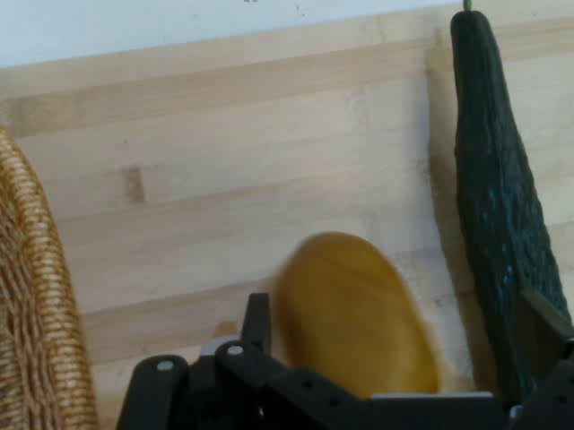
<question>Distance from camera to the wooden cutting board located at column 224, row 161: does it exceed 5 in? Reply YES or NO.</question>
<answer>YES.</answer>
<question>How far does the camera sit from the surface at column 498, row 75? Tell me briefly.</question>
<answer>Depth: 10.6 in.</answer>
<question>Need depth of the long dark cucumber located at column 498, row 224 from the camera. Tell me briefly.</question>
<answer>Roughly 9.6 in from the viewpoint.</answer>
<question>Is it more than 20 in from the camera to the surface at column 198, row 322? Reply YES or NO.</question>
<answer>NO.</answer>
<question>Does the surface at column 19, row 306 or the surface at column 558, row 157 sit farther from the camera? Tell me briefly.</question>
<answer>The surface at column 558, row 157 is deeper.</answer>
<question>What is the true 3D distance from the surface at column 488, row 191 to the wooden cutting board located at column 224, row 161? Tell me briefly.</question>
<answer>They're about 5.2 in apart.</answer>
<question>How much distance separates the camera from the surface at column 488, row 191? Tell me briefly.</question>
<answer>9.8 in from the camera.</answer>
